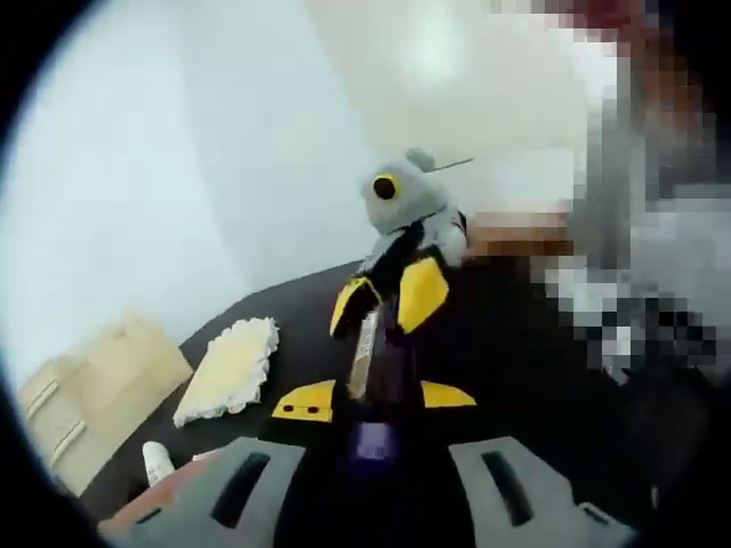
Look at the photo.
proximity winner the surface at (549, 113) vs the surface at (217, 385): The surface at (217, 385).
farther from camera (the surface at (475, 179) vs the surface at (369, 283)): The surface at (475, 179).
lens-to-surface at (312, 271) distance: 0.62 m.
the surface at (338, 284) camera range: 0.45 m.
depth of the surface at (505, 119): 0.37 m.
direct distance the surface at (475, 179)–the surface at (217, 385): 0.55 m.
